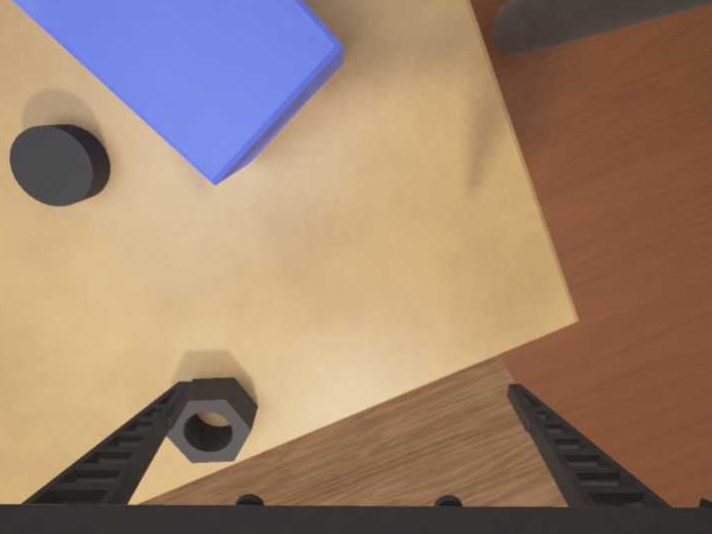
* **the nut at (211,437) z-depth (millimeters):** 209
* **pixel (578,381) depth from viewpoint (millimeters):** 1036
* **distance between the cap at (59,163) and the nut at (211,437) (millimeters):** 129
* **pixel (229,284) / pixel (631,386) distance (millimeters):** 1120
